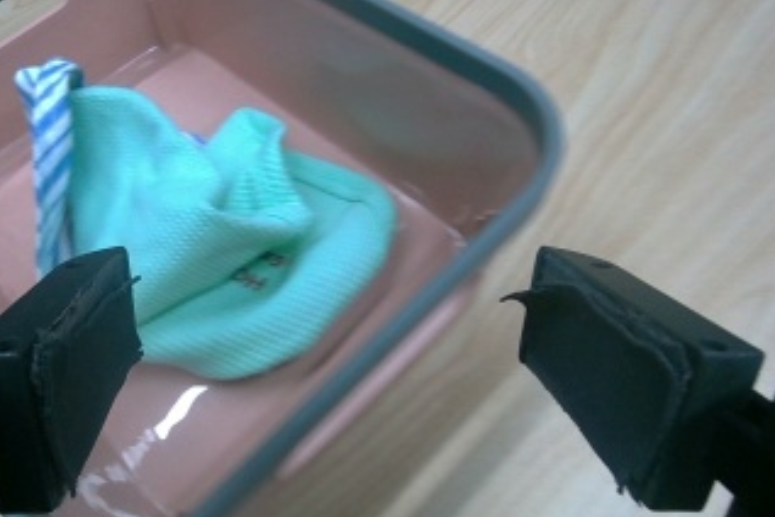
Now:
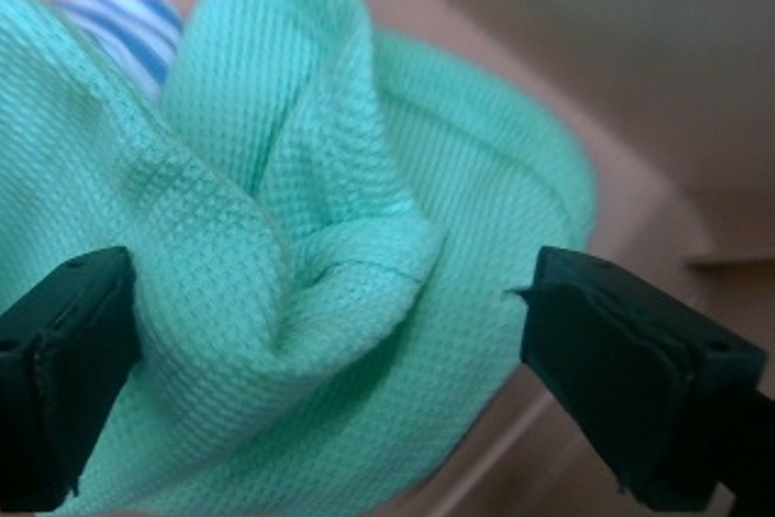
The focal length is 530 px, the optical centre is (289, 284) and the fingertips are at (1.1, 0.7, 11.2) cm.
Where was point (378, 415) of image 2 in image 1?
[278, 302]
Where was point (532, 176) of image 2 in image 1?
[364, 203]
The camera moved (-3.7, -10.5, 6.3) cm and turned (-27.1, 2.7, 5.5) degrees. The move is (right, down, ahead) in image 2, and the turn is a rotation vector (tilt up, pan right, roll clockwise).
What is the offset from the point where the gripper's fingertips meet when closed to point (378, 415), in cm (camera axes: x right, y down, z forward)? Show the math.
Same point in image 1: (278, 302)
Lens distortion: small
With the camera's turn undone = (278, 302) rotated by (27.1, -2.7, -5.5) degrees = (239, 38)
Shift in y = 38 - 415 = -377 px
Pixels from centre = 38 - 284 = -246 px
Depth = (focal length · move down - pixels from centre · move ahead) / shift = (530 · (-10.5) - (-246) · 6.3) / (-377) = (-5565 - (-1549.8)) / (-377) = -4015.2 / (-377) = 10.7 cm
Right of the camera = (x - centre x) · depth / focal length = (378 - 289) · 10.7 / 530 = 1.8 cm
Down from the camera = (y - centre y) · depth / focal length = (415 - 284) · 10.7 / 530 = 2.6 cm
From the fingertips = (right, down, depth) - fingertips = (1.8, 2.6, 10.7) - (1.1, 0.7, 11.2) = (0.7, 1.9, -0.5) cm
Would closing now pinch that exact spot? maybe
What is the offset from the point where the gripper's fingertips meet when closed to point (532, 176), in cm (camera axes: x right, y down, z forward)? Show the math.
Same point in image 1: (364, 203)
Lens distortion: small
With the camera's turn undone = (364, 203) rotated by (27.1, -2.7, -5.5) degrees = (328, -104)
Shift in y = -104 - 176 = -280 px
Pixels from centre = -104 - 284 = -388 px
Depth = (focal length · move down - pixels from centre · move ahead) / shift = (530 · (-10.5) - (-388) · 6.3) / (-280) = (-5565 - (-2444.4)) / (-280) = -3120.6 / (-280) = 11.1 cm
Right of the camera = (x - centre x) · depth / focal length = (532 - 289) · 11.1 / 530 = 5.1 cm
Down from the camera = (y - centre y) · depth / focal length = (176 - 284) · 11.1 / 530 = -2.3 cm
From the fingertips = (right, down, depth) - fingertips = (5.1, -2.3, 11.1) - (1.1, 0.7, 11.2) = (4.0, -3.0, -0.1) cm
Would closing now pinch that exact spot? no
